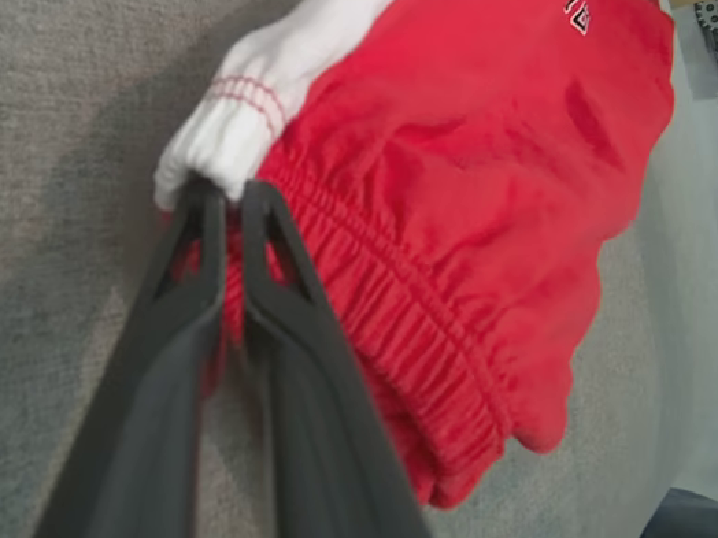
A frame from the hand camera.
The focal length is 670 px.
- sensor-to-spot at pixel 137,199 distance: 11cm
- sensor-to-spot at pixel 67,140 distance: 10cm
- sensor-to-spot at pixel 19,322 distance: 9cm
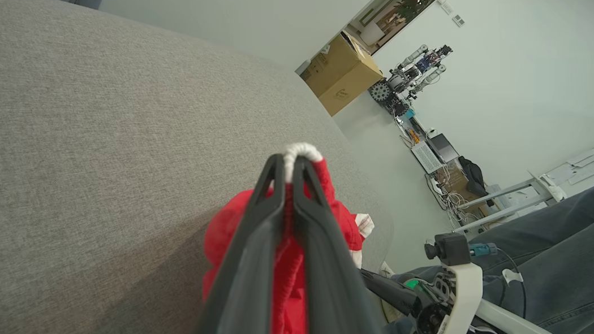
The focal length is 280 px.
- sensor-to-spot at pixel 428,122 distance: 321cm
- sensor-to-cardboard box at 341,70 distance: 121cm
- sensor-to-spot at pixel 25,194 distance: 14cm
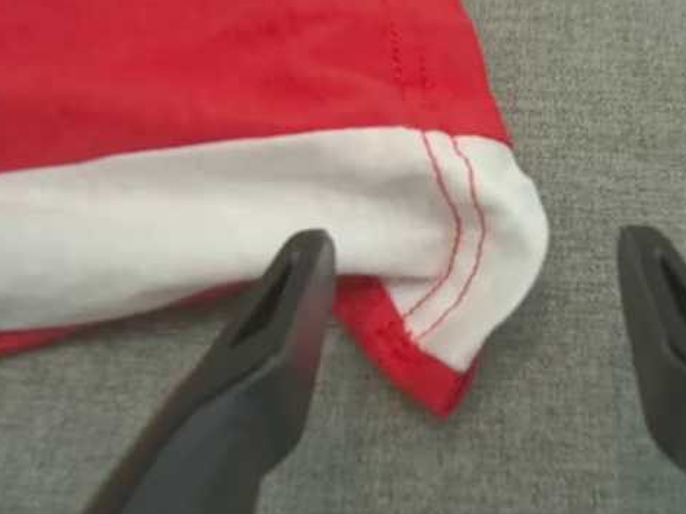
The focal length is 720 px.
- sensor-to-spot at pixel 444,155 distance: 11cm
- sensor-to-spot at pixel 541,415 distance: 11cm
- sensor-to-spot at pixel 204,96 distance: 13cm
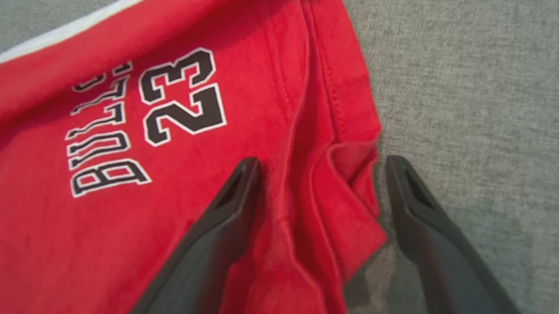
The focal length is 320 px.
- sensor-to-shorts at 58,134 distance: 13cm
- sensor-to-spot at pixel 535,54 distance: 8cm
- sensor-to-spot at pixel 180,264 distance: 7cm
